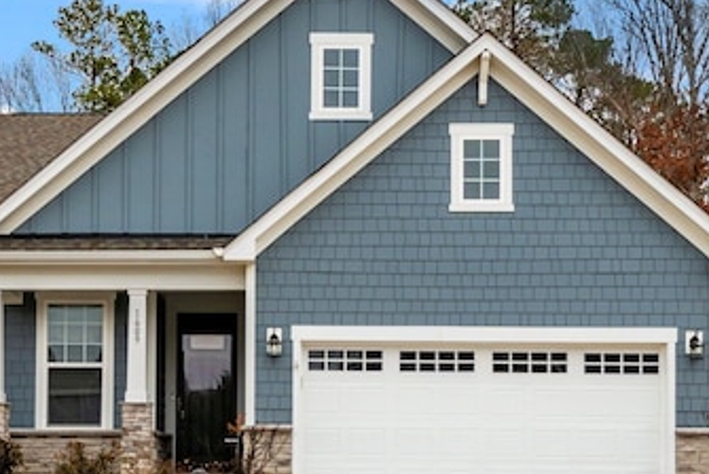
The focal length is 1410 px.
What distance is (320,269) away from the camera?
17.3 metres

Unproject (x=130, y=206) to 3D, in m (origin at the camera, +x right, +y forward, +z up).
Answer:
(-3.02, 18.83, 0.41)

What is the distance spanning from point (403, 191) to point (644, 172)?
9.61ft

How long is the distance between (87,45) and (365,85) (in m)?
24.0

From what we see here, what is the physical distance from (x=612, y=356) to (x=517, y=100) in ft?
11.1

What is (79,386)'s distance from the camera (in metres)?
18.8

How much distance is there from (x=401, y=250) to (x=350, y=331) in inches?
46.1

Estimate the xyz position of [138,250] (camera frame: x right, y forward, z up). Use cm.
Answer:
(-275, 1783, -18)

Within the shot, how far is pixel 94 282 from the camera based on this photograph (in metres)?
18.0

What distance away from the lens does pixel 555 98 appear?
17.2m

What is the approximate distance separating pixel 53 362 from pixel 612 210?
300 inches

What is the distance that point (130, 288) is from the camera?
18.0m

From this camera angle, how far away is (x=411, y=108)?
1718cm

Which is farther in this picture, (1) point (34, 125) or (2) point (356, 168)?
(1) point (34, 125)

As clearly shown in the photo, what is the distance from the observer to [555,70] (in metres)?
39.7

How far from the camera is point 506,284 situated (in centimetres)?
1744

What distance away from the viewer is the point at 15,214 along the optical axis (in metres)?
18.5

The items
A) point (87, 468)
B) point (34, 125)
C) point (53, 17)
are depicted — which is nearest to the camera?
point (87, 468)

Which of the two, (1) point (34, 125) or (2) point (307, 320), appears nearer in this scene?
(2) point (307, 320)

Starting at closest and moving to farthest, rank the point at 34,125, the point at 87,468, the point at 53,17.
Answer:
the point at 87,468, the point at 34,125, the point at 53,17

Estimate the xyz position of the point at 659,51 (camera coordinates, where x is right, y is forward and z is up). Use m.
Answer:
(8.07, 37.57, 4.91)

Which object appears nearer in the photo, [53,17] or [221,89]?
[221,89]

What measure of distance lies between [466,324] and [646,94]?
78.3ft
